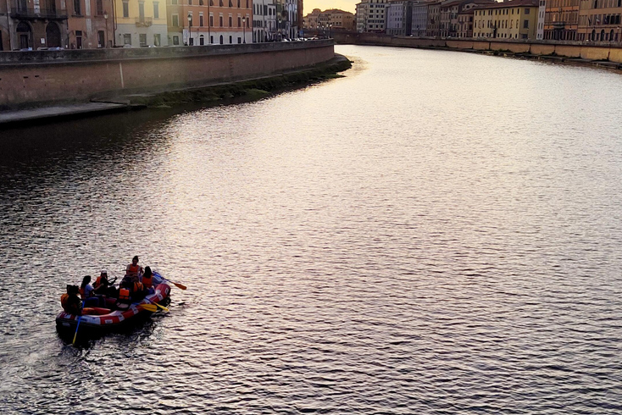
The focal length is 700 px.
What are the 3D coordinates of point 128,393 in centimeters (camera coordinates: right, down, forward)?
(-442, 450, 1686)

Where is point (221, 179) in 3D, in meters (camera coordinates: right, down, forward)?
(-4.69, -1.44, 36.46)

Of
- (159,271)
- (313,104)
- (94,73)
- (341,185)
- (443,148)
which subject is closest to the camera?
(159,271)

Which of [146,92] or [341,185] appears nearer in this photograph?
[341,185]

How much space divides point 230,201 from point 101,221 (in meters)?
6.40

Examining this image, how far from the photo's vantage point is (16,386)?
16907mm

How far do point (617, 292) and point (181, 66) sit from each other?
51205 millimetres

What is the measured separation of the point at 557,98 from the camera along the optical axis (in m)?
70.0

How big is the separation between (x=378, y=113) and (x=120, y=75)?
2219 centimetres

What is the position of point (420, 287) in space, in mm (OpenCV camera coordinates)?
(3677, 2683, 23322)

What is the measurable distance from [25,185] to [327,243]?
15405 mm

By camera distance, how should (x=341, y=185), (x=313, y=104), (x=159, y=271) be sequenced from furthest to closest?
1. (x=313, y=104)
2. (x=341, y=185)
3. (x=159, y=271)

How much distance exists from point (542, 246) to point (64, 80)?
38.9 meters

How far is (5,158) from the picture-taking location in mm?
37647

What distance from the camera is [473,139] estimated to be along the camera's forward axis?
49.4m

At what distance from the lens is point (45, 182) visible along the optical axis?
3362 centimetres

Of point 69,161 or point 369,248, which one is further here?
point 69,161

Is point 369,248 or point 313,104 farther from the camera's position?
point 313,104

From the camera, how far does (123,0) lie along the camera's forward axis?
70.7 metres

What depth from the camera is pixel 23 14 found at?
56225mm

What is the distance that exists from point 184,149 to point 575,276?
2629 centimetres

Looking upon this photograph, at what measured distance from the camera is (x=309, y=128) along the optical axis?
52.6m

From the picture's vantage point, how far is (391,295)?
22.6 meters
